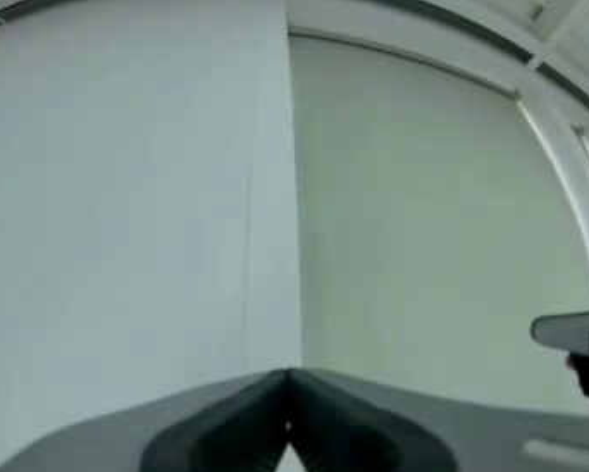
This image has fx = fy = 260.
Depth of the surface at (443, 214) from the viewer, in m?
about 0.823 meters
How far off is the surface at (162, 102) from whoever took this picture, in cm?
about 61.6 centimeters
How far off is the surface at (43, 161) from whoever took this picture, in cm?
about 48.6 centimeters
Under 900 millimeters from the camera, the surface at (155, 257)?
yes
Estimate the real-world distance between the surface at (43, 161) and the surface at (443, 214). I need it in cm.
about 119.5 centimeters
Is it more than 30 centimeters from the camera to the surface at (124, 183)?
yes
